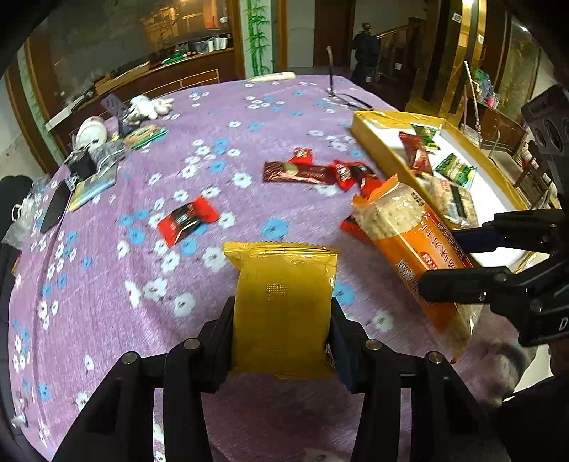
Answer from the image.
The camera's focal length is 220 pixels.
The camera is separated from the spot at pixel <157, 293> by 6.7 in.
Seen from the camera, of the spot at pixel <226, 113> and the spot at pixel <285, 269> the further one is the spot at pixel <226, 113>.
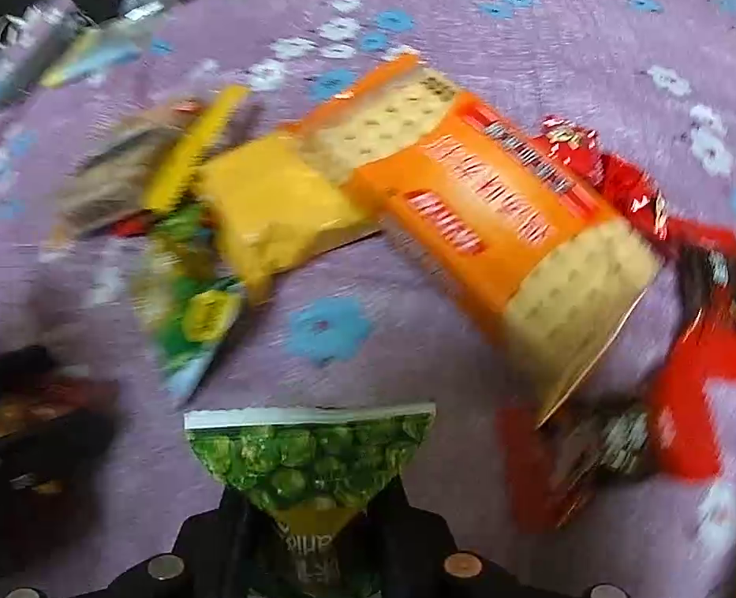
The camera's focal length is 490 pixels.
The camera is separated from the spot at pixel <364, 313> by 6.4 in.
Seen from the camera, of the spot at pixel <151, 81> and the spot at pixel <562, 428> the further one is the spot at pixel <151, 81>.
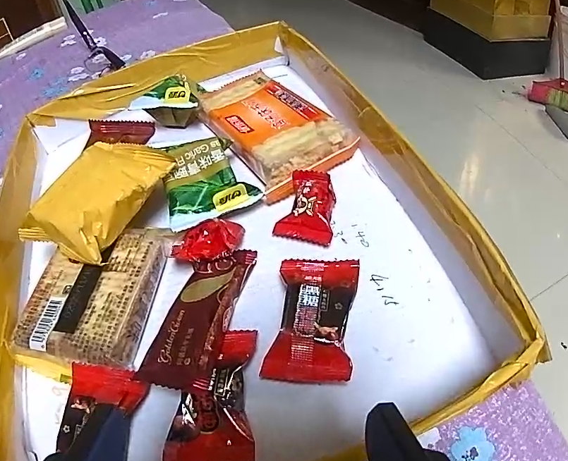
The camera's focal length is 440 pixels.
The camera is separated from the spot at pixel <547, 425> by 6.1 in.
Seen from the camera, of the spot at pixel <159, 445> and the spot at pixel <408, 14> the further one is the spot at pixel <408, 14>.
